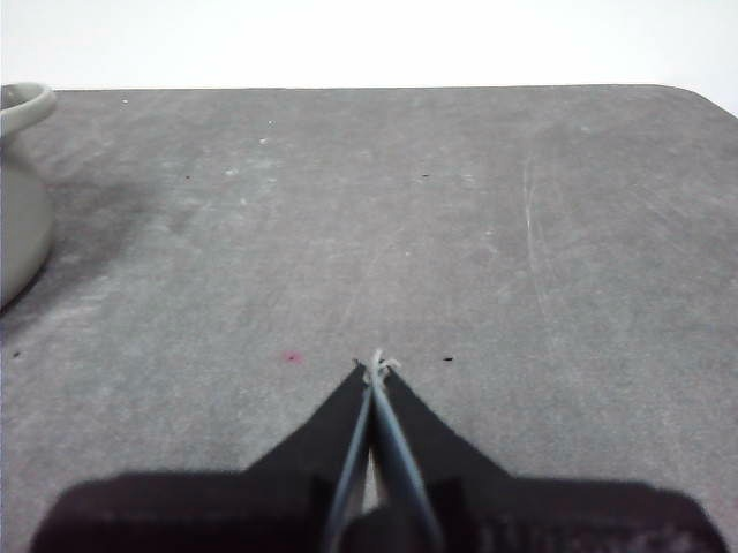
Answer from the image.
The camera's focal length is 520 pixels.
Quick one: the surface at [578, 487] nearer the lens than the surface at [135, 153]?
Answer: Yep
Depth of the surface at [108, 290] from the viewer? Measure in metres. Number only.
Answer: 0.344
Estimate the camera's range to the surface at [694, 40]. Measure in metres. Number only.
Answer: 0.670
